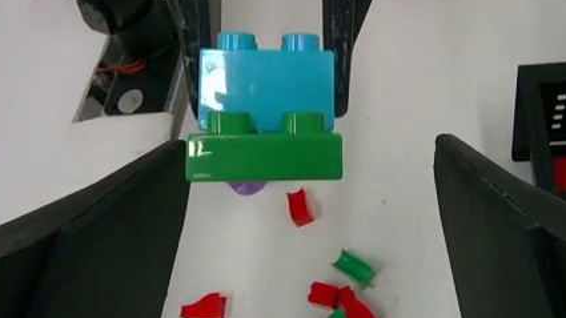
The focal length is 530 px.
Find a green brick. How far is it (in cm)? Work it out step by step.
Pixel: (231, 153)
Edge pixels: (188, 146), (341, 146)
Size in pixels = 341 − 188 = 153 px
Physical size ≈ 3.2 cm
Depth = focal length × physical size ÷ size in pixels = 530 × 3.2 ÷ 153 = 11.1 cm
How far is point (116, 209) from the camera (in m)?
0.100
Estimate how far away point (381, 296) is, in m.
0.408
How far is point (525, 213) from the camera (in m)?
0.089
